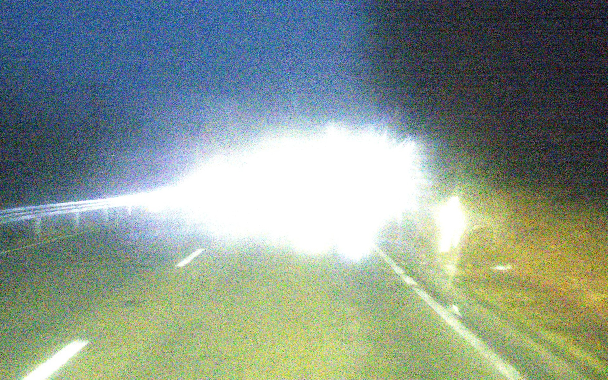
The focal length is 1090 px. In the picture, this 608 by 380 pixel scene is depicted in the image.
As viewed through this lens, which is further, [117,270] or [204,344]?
[117,270]

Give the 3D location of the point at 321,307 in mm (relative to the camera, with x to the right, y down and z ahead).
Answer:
(215, 1313, 11770)

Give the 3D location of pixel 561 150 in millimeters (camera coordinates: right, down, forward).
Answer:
(5382, -733, 22516)

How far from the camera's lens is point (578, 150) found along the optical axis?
2238cm

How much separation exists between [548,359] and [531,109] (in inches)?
570

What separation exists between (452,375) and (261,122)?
54931 mm

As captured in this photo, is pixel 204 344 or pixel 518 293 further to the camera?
pixel 518 293

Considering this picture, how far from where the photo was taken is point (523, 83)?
22088mm

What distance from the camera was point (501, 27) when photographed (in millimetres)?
25910

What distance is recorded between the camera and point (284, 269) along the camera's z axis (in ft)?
55.6

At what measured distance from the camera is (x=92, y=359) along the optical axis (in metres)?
8.51

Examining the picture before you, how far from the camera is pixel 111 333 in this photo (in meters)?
9.90

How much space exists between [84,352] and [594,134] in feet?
46.1

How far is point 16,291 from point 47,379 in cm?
576

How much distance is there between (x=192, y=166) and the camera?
62.4 metres

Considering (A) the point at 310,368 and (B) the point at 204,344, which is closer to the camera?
(A) the point at 310,368

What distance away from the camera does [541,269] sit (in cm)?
1415

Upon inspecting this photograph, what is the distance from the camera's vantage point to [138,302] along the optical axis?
1222 centimetres

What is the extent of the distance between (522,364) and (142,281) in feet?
23.7

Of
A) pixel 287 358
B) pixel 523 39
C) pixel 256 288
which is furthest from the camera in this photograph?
pixel 523 39

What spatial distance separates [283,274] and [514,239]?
394 cm

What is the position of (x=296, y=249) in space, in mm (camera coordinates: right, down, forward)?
(-96, 1156, 19977)

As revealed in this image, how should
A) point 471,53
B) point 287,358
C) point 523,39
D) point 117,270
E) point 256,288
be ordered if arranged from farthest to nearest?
point 471,53 → point 523,39 → point 117,270 → point 256,288 → point 287,358
